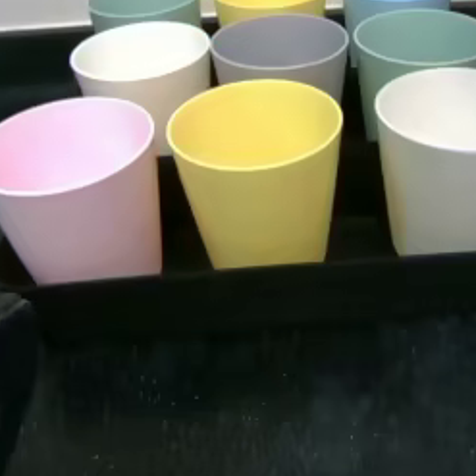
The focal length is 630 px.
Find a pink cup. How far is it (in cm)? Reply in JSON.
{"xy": [64, 160], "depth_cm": 28.5}
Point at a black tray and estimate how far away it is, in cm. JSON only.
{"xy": [367, 286], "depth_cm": 26.5}
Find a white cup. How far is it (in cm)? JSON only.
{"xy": [465, 116], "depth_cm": 29.2}
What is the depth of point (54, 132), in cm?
28.1
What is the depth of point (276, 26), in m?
0.358
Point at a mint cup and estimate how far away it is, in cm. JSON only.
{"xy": [411, 39], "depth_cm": 36.5}
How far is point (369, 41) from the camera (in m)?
0.354
